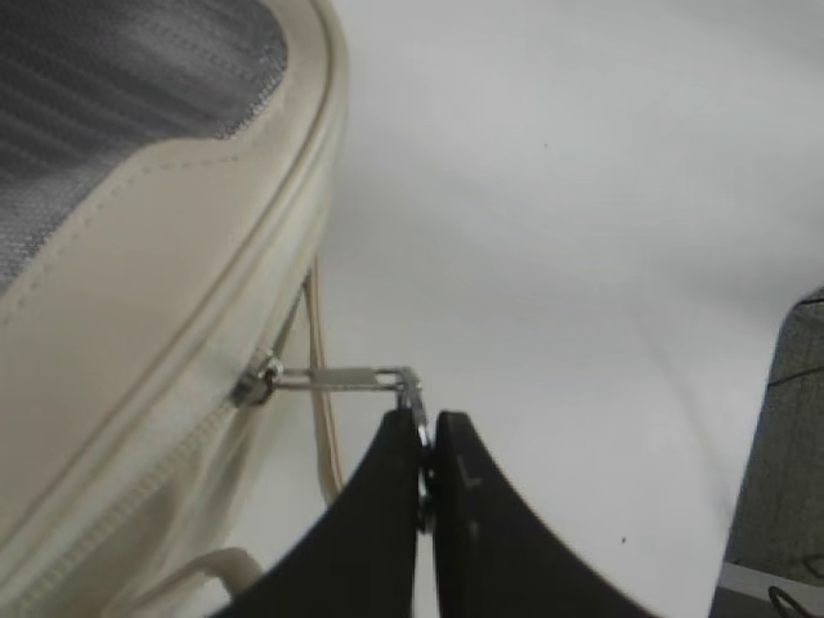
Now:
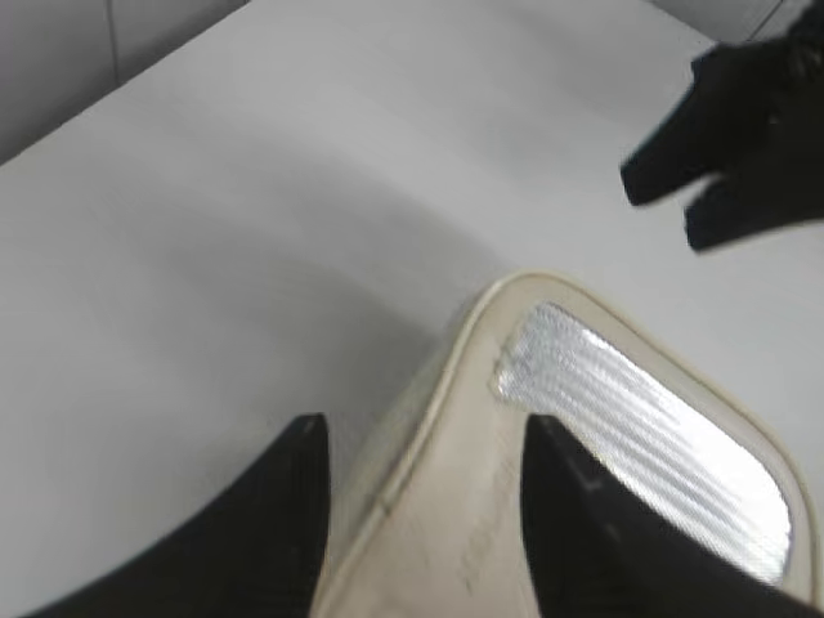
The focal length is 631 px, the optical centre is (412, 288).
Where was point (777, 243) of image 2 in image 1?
out of view
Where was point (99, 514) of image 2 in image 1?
out of view
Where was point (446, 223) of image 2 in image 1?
out of view
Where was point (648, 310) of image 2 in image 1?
[463, 51]
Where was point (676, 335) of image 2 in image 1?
[500, 77]
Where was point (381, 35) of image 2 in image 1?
out of view
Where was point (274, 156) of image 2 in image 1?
out of view
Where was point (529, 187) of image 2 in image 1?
out of view
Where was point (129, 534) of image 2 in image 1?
out of view
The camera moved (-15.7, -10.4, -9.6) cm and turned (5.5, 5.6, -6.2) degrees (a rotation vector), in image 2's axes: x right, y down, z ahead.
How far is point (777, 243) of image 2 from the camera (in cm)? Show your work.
Same point in image 1: out of view, so can't triangulate
Depth: about 51.4 cm
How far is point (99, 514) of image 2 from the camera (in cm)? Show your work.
Same point in image 1: out of view, so can't triangulate
Depth: about 28.2 cm
